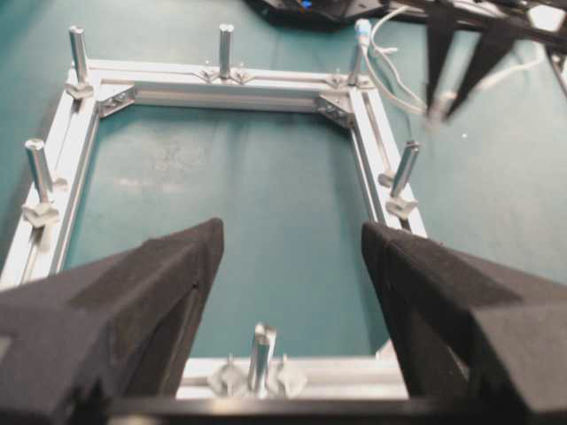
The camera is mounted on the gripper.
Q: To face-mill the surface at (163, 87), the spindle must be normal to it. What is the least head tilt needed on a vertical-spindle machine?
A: 84°
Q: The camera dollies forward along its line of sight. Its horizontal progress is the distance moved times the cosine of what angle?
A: 45°
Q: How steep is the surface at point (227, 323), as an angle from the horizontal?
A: 0°
